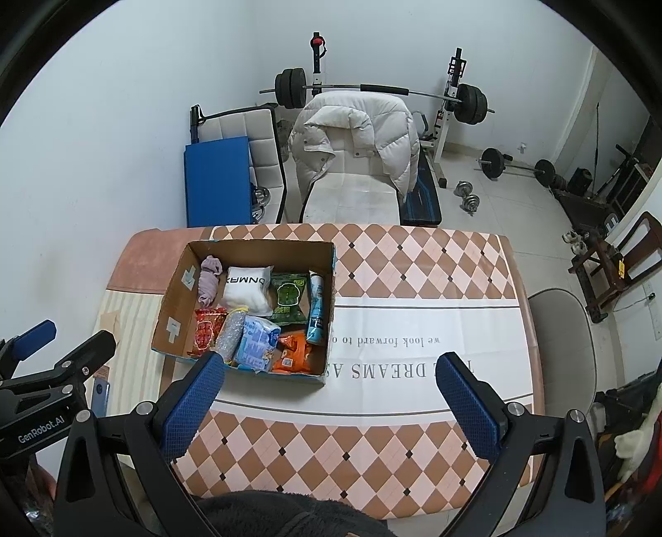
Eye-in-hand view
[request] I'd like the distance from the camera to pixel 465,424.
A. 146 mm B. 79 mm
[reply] B. 79 mm
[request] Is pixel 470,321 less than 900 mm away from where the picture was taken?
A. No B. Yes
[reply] B. Yes
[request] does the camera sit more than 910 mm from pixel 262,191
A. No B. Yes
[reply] B. Yes
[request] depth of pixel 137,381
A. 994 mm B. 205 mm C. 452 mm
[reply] C. 452 mm
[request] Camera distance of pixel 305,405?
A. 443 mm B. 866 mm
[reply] A. 443 mm
